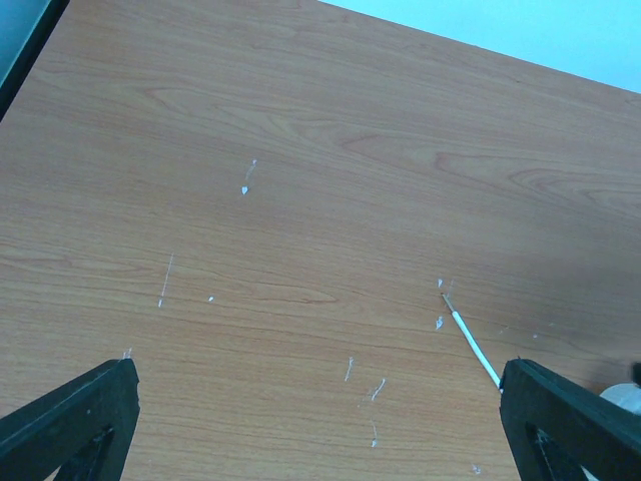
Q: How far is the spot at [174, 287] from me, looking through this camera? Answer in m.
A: 0.324
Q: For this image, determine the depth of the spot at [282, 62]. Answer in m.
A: 0.438
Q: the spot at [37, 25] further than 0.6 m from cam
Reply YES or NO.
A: NO
